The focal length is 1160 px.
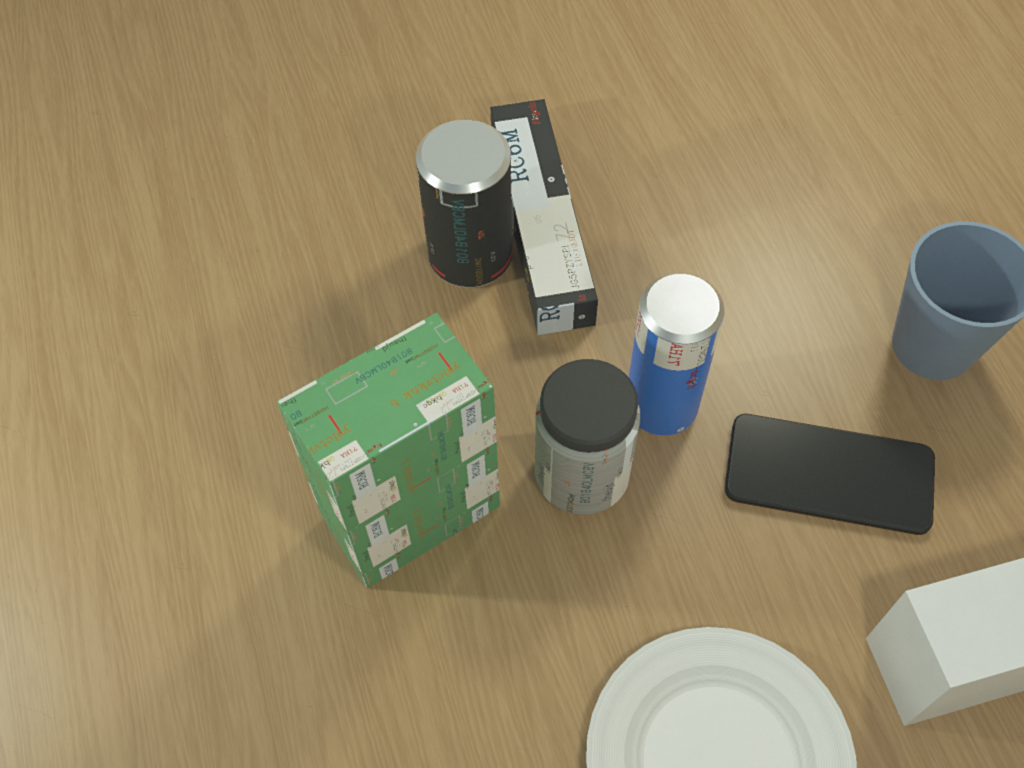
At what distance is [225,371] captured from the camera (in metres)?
0.859

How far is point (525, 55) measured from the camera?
1.013 m

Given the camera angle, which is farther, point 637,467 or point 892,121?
point 892,121

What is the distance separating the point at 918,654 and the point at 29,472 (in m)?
0.604

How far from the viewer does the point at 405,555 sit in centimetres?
76.9

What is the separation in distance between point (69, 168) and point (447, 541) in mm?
460

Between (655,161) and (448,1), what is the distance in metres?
0.257

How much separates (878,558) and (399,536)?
1.056ft

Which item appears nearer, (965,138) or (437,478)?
(437,478)

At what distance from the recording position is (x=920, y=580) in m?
0.773

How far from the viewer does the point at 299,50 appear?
101.9cm

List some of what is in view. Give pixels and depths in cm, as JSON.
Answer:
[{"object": "box", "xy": [545, 222], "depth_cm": 87.8}]

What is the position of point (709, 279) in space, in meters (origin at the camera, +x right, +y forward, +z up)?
(0.152, 0.894, 0.081)

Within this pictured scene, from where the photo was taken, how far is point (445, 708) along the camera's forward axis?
0.735 m

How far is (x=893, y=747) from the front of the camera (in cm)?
72.0

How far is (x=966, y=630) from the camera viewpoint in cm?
66.2

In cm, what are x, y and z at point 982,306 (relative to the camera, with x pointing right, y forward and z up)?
(34.1, 84.1, 5.6)

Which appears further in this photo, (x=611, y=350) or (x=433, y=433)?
(x=611, y=350)
